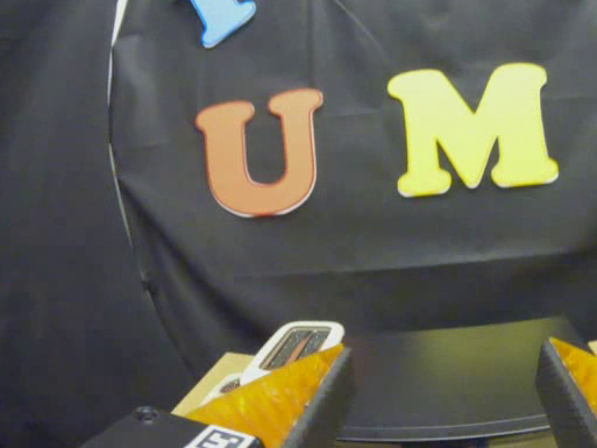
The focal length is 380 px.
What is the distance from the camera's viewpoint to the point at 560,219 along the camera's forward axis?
2.093 feet

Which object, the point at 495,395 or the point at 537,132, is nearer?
the point at 495,395

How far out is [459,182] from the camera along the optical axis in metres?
0.720

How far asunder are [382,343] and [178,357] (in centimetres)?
80.8

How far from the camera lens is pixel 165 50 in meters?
0.906

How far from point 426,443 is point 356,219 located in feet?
1.916

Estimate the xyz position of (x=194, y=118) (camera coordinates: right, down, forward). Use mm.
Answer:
(-288, -293, 909)

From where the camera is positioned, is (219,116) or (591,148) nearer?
(591,148)

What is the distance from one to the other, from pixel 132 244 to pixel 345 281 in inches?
24.17

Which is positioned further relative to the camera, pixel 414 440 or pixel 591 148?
pixel 591 148

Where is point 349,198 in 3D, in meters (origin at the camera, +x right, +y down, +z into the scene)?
(0.110, -0.063, 0.802)

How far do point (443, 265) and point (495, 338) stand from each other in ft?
1.142

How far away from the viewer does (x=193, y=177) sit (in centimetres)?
92.6

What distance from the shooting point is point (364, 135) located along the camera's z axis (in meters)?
0.776

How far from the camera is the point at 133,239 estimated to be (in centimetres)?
99.1

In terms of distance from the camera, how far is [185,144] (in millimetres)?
924

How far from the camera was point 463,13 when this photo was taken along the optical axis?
652mm
